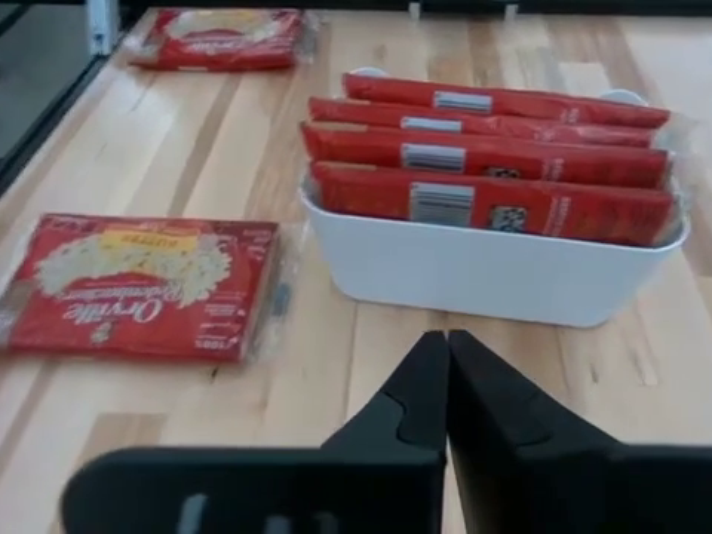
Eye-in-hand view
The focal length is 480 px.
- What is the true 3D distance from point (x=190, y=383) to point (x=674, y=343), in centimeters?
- about 28.0 centimeters
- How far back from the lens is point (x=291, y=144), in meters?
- about 0.407 meters
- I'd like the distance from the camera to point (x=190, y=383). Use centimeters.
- about 27.6 centimeters
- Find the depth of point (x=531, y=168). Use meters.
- about 0.207 meters
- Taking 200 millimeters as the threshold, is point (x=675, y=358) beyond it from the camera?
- yes
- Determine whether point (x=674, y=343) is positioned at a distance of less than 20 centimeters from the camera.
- no
